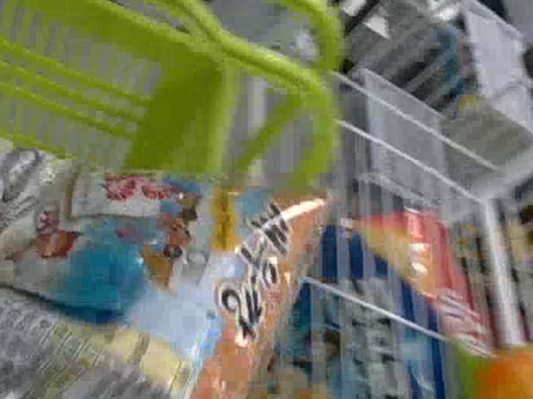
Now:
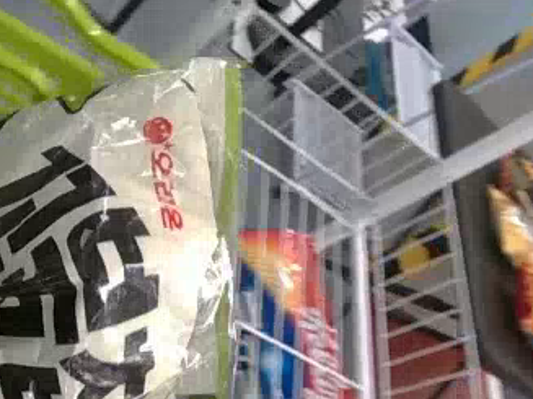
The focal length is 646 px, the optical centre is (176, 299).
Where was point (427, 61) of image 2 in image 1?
[507, 31]
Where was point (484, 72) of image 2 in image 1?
out of view
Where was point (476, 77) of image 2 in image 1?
out of view
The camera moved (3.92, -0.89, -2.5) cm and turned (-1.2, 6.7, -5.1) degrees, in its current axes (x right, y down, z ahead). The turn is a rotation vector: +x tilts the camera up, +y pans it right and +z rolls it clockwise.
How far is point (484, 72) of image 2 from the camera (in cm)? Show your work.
Match in image 1: out of view, so can't triangulate
Depth by eye ≈ 214.5 cm
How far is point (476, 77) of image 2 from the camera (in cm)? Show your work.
Match in image 1: out of view, so can't triangulate
Depth by eye ≈ 215.8 cm
